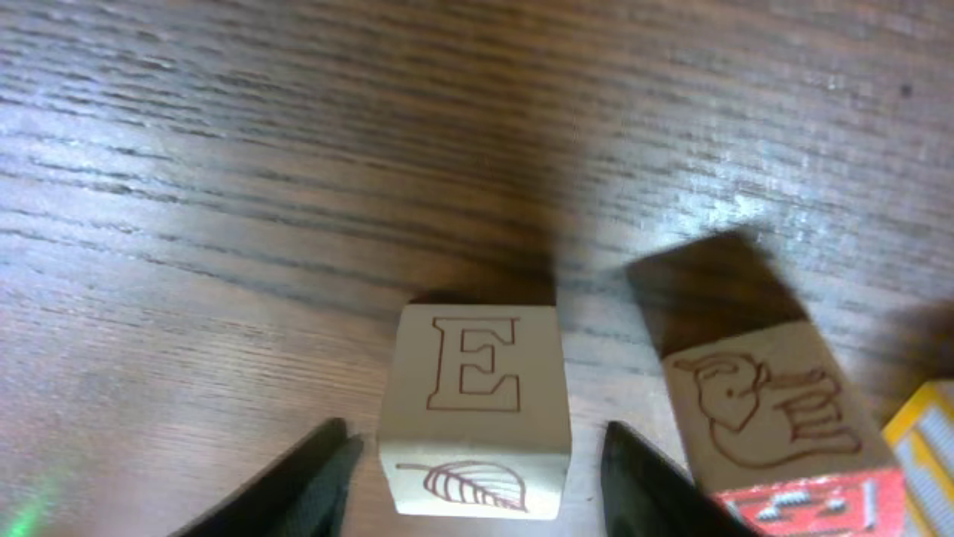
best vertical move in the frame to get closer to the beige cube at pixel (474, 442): up
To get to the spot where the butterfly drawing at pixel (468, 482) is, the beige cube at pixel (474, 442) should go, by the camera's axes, 1 millimeter to the left, 8 millimeters down and 5 millimeters forward.
